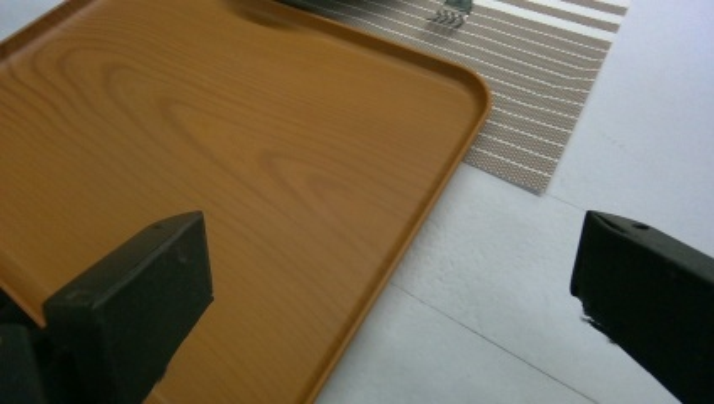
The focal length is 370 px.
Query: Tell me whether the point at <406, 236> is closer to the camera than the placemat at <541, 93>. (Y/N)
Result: Y
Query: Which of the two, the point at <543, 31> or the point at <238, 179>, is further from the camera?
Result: The point at <543, 31>
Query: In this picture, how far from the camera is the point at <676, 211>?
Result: 20.4 cm
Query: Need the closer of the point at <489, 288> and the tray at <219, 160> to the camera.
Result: The point at <489, 288>
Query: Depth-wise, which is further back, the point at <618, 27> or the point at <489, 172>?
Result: The point at <618, 27>
